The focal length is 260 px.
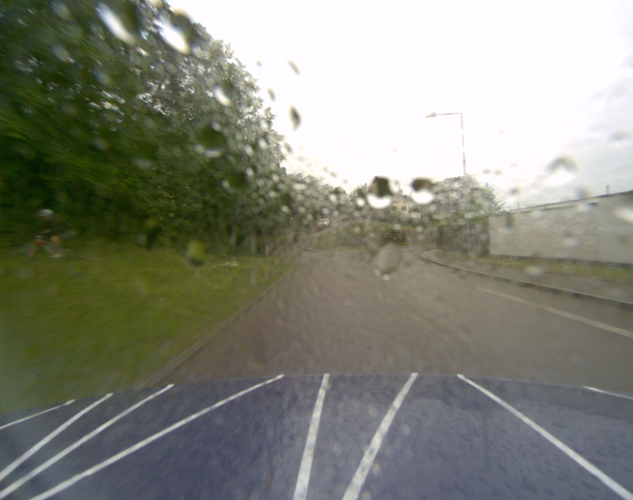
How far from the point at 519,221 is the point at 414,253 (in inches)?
585

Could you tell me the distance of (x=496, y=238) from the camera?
44.2 ft

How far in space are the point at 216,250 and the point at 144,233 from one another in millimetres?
4278

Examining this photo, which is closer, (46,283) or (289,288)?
(46,283)

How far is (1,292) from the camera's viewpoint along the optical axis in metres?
4.54

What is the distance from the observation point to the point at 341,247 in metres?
38.2

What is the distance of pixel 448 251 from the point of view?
19.1m

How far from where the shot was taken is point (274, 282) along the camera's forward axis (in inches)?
401

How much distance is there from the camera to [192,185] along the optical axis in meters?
14.5

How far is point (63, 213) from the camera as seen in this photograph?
9.13 m

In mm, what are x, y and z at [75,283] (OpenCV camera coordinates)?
(-4900, 670, 5559)

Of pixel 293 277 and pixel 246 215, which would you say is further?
pixel 246 215

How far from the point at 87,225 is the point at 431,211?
8119 centimetres

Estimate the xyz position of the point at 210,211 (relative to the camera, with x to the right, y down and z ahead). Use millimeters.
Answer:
(-5798, -2108, 14566)

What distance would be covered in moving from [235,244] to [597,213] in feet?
60.5

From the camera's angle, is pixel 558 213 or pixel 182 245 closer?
pixel 558 213

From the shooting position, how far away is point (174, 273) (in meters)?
7.60

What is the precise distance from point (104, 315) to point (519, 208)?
35697mm

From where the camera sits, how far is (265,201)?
1749 cm

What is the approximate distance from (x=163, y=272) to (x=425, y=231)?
58086 millimetres

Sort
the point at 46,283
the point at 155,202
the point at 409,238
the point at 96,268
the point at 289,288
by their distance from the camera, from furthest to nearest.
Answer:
the point at 409,238 → the point at 155,202 → the point at 289,288 → the point at 96,268 → the point at 46,283

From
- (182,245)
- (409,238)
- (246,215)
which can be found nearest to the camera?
(182,245)

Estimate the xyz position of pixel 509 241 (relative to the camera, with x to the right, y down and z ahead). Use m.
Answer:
(9.68, -0.45, 12.56)
